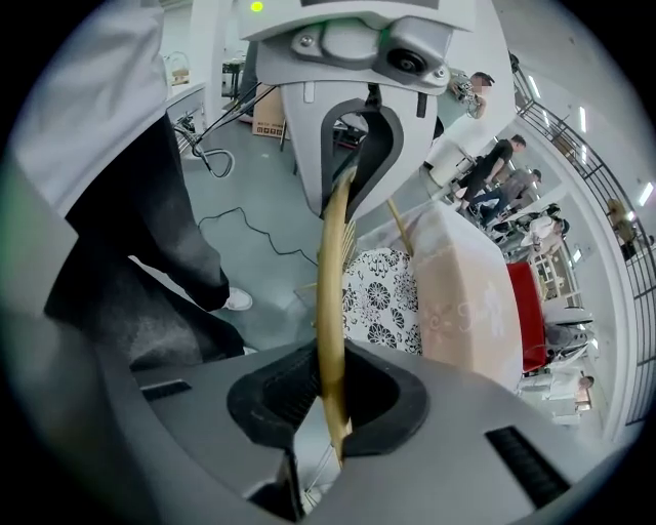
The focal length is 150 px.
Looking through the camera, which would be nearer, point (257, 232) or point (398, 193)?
point (257, 232)

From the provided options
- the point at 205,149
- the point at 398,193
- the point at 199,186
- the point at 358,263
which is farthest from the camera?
the point at 398,193

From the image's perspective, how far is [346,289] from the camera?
1.139ft

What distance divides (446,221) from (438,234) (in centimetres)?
4.4

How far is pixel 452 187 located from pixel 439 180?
15.99 inches

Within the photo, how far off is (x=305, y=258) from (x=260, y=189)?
584 millimetres

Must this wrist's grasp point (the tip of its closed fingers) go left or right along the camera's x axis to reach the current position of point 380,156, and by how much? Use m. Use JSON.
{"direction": "right", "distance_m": 0.041}

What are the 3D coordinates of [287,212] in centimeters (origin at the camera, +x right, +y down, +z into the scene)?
(-28.1, -32.0, 94.1)

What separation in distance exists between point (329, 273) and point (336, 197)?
0.186ft

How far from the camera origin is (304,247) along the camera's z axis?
2.952 ft

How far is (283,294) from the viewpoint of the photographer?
76.7cm

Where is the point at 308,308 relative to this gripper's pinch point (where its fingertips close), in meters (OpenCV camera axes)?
(-0.116, 0.185, 0.679)

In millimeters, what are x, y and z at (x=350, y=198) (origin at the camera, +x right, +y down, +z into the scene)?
(15, -52, 118)

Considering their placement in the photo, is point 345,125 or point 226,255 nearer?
point 226,255

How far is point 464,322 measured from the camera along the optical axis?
244 millimetres

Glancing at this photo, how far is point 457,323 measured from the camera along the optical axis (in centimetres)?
25.7

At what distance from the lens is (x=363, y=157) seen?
4.40 inches

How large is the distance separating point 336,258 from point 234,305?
72.2 centimetres

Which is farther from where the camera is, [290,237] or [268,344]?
[290,237]

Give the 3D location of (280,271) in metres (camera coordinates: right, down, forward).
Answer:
(-0.274, 0.045, 0.803)

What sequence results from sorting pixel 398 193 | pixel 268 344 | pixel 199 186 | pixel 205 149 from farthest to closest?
pixel 398 193, pixel 205 149, pixel 199 186, pixel 268 344

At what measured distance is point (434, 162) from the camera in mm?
2222

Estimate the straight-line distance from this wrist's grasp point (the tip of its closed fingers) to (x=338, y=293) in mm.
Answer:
35

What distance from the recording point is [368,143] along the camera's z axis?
0.105 meters

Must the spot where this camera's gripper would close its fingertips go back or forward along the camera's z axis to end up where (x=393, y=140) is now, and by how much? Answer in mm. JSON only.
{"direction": "back", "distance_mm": 27}

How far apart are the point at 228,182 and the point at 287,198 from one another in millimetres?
443

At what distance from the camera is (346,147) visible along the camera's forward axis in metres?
1.341
